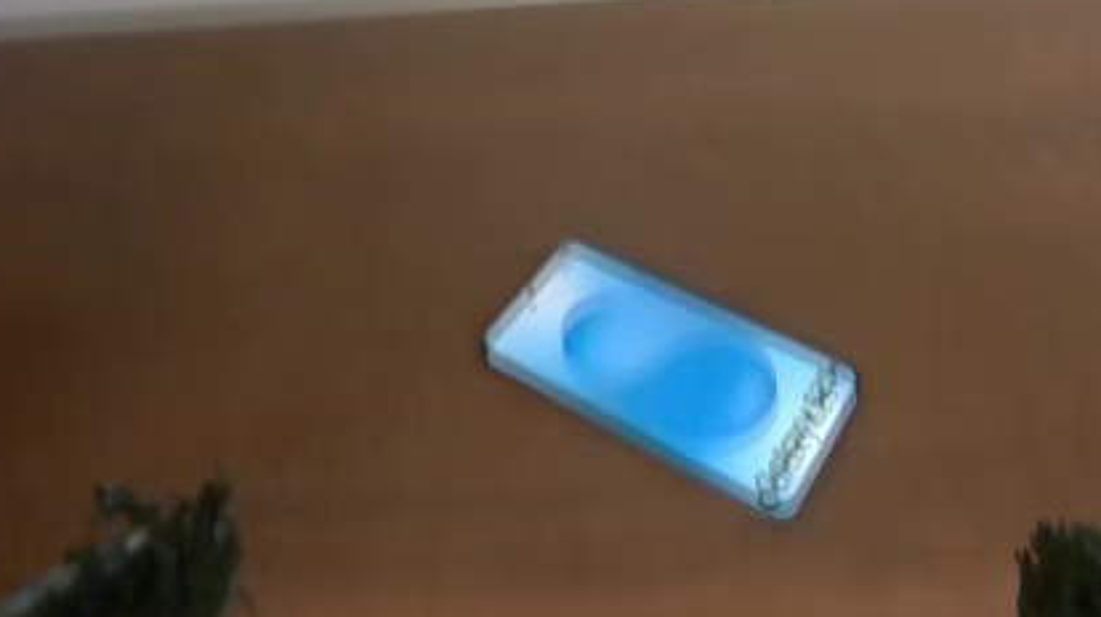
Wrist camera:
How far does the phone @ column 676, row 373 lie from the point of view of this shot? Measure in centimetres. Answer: Roughly 38.1 cm
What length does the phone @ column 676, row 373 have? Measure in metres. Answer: Roughly 0.162 m
